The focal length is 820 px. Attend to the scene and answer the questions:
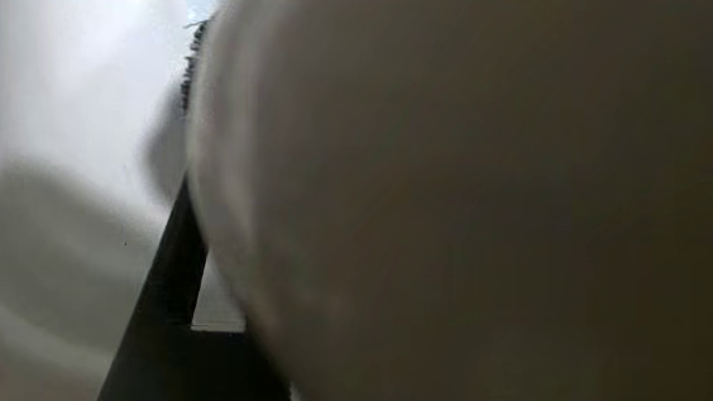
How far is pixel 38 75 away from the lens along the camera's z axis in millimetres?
333

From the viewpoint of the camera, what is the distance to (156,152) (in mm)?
366

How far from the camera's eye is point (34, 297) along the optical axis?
12.08 inches

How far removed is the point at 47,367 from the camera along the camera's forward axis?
28.4 centimetres

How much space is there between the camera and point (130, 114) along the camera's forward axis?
0.365 meters

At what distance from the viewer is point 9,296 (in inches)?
11.65

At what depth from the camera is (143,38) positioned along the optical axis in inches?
14.47
